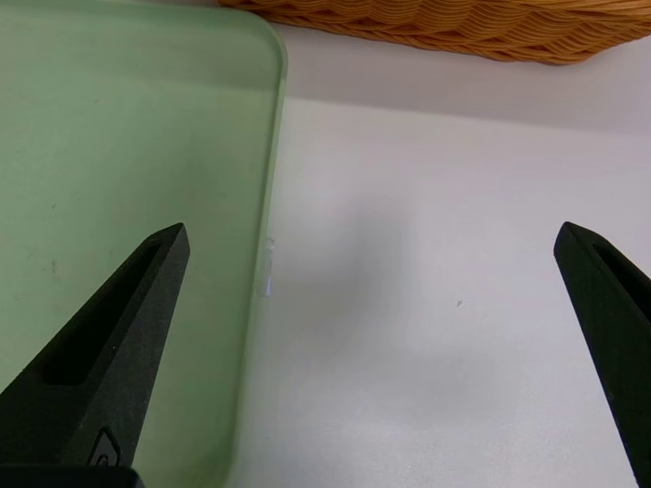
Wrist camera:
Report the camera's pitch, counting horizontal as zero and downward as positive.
approximately 75 degrees
